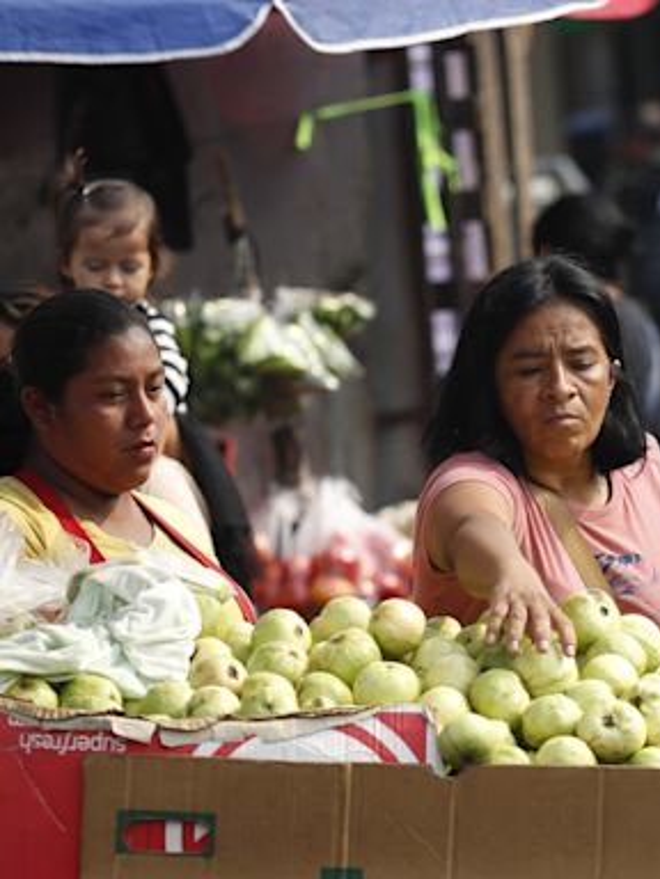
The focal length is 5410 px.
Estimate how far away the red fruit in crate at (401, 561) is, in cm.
1439.8
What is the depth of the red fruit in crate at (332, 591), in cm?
1390.6
